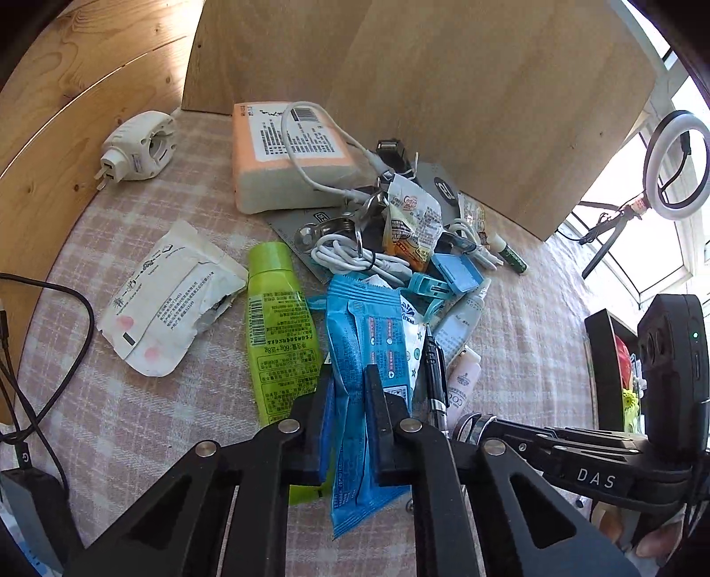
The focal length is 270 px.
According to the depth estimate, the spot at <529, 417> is 20 cm from the camera.
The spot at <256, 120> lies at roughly 17 cm from the camera.
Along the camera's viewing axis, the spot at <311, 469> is 6 cm out.
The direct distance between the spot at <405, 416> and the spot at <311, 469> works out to 4 cm.
